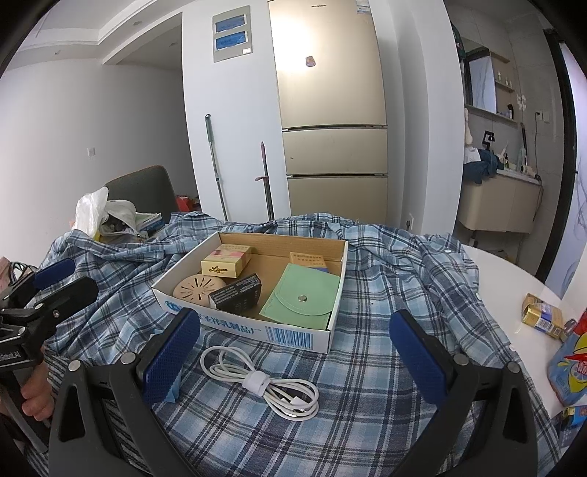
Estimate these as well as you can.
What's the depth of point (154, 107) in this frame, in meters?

Approximately 2.313 meters.

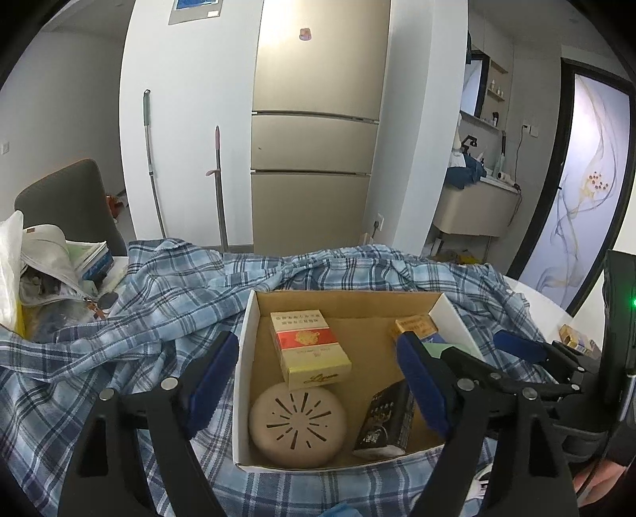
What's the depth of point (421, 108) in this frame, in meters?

Approximately 0.945 meters.

